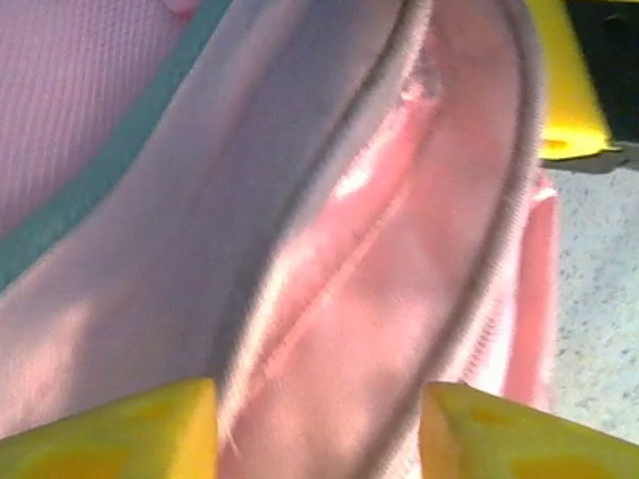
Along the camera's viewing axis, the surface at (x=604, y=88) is 139 millimeters out.
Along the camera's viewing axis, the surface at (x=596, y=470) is 71 millimeters out.
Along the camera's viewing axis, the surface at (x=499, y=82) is 134 millimeters out.
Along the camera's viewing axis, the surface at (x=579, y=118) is 138 millimeters out.
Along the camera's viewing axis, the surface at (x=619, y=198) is 345 millimeters out.
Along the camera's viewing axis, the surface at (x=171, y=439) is 74 millimeters out.
